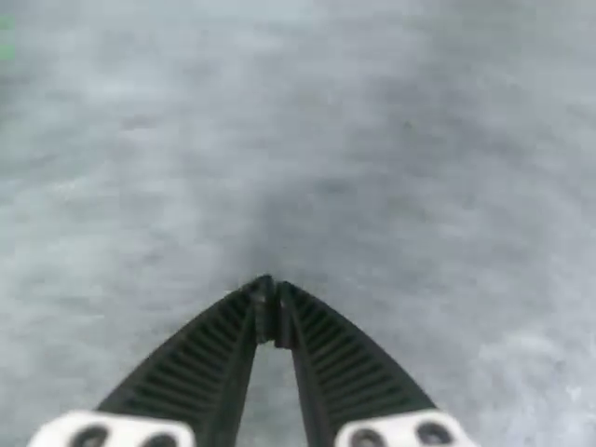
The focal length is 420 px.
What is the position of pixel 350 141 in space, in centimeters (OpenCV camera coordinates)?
(1.6, -2.1, 11.6)

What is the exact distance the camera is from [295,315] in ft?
0.35

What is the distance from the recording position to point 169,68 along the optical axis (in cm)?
11.0

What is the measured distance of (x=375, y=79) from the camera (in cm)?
11.2

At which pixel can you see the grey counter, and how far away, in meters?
[419,140], 0.116 meters

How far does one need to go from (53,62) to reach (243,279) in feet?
0.25

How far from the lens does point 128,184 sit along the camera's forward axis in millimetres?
117

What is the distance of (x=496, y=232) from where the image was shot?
12.4 centimetres

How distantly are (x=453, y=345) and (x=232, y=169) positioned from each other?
0.09 metres

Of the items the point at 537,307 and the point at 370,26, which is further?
the point at 537,307

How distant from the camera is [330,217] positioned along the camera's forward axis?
12.1 centimetres

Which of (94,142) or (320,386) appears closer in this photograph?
(320,386)

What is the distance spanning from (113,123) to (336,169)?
0.201 feet

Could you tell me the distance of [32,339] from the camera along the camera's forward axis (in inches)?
4.96

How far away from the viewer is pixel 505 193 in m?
0.12

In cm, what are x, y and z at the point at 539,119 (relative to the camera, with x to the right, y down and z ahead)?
(6.8, -2.7, 11.7)

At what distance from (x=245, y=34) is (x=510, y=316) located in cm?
11.3

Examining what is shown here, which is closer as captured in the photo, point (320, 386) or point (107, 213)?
point (320, 386)
